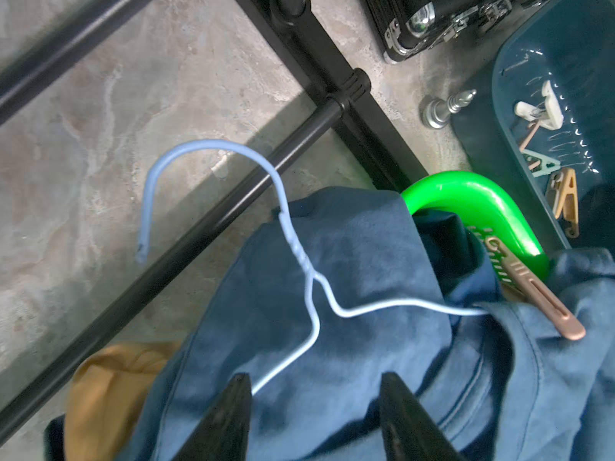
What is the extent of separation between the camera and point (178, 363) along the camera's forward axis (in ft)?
0.445

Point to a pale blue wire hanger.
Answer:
(309, 279)

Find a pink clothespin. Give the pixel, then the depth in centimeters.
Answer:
(542, 295), 17.0 centimeters

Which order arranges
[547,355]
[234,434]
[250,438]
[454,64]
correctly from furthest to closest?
[454,64] → [547,355] → [250,438] → [234,434]

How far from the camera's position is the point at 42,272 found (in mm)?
228

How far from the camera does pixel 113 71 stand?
0.229 m

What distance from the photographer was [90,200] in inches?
9.12

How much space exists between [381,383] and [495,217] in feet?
0.562

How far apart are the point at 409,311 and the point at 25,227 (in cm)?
30.9

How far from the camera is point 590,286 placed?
170mm

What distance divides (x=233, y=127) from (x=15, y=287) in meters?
0.226

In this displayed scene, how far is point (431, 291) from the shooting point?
15.5cm

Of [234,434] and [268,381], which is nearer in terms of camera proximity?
[234,434]

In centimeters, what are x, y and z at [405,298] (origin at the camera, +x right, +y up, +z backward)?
(5.8, -3.7, -14.9)

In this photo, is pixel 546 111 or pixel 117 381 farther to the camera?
pixel 546 111

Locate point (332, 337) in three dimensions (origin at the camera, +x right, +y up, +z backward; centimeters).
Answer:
(1.3, -5.2, -13.4)

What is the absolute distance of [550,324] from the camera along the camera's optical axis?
157 millimetres

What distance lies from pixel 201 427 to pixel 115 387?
12.3 cm

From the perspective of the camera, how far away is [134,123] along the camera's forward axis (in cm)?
23.4
